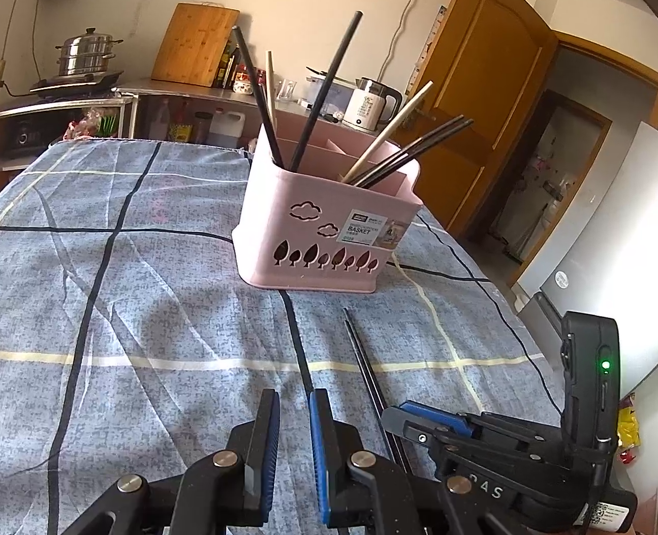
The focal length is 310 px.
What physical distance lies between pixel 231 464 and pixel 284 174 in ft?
0.630

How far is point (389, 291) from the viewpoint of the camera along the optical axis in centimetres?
34.6

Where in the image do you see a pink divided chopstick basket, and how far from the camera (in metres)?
[327, 226], 0.261 metres

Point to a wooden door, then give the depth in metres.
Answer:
(479, 89), 1.315 metres

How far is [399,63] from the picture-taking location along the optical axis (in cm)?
148.5

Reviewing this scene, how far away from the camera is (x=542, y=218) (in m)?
3.358

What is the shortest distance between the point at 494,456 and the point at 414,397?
0.113 m

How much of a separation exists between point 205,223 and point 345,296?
16.8 cm

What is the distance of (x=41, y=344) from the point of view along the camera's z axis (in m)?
0.139

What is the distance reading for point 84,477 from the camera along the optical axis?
0.313ft

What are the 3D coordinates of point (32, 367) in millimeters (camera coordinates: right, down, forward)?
(-190, 55, 125)

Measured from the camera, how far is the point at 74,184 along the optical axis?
0.294 m

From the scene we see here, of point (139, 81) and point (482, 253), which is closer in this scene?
point (139, 81)

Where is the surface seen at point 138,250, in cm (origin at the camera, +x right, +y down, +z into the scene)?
(-17.0, -2.1, 24.6)

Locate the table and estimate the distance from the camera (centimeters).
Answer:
(48, 318), 15.6 centimeters

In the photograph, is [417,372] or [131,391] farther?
[417,372]

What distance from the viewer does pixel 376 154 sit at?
327mm

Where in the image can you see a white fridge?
(632,267)

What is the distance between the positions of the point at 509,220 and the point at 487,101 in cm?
233.9

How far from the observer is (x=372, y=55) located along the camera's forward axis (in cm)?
142.6

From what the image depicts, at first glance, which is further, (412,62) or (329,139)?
(412,62)
